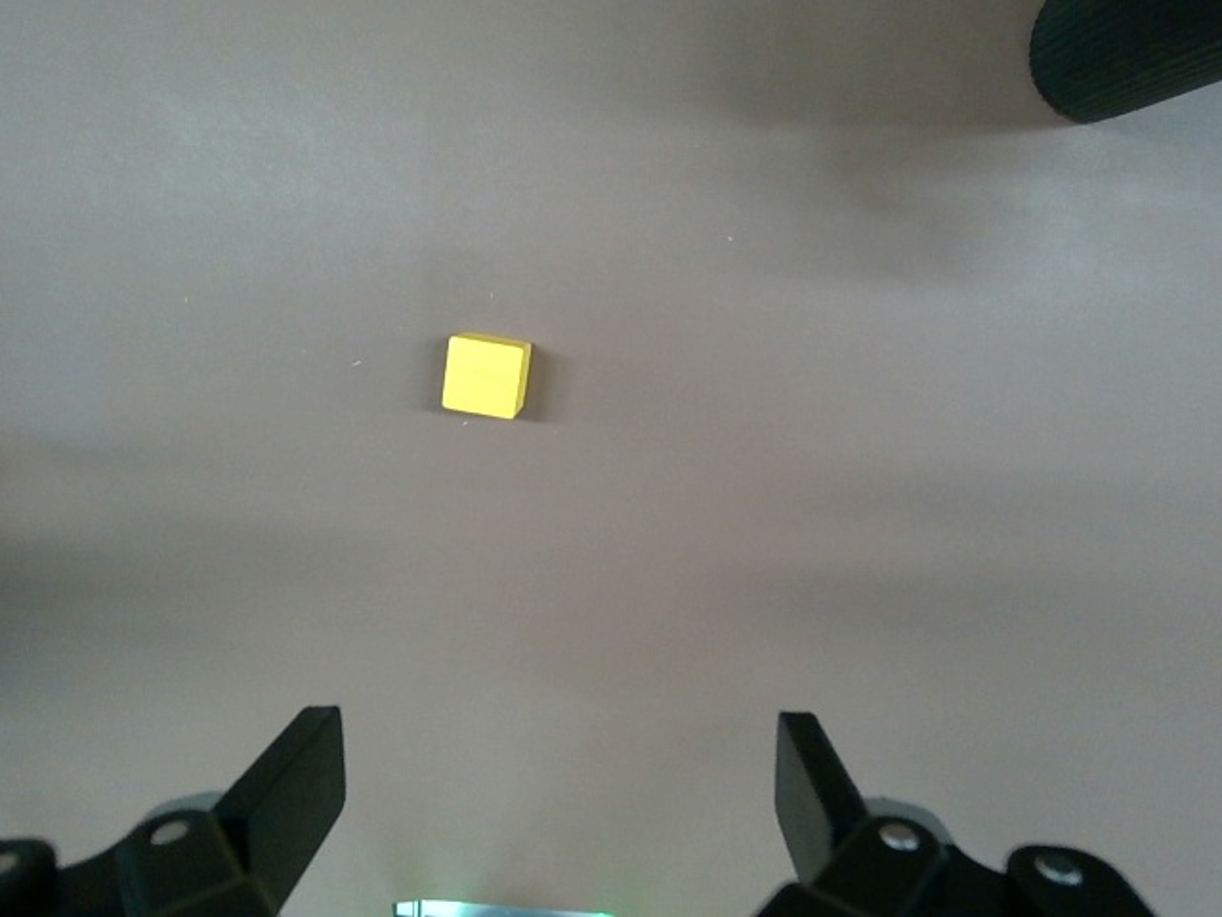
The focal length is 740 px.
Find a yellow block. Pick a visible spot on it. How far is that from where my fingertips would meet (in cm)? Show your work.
Where the fingertips would meet: pixel (567, 730), depth ≈ 16.4 cm
Yellow block: pixel (485, 367), depth ≈ 49.4 cm
Forward = object depth - fingertip depth = 49.4 - 16.4 = 33.0 cm
Right of the fingertips ≈ -7.6 cm
Down from the fingertips ≈ -12.2 cm
Straight-line distance = √(forward² + right² + down²) = √(33.0² + (-7.6)² + (-12.2)²) = 36.0 cm
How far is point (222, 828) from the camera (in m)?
0.112
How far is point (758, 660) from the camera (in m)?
0.592
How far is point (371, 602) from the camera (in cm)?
58.7
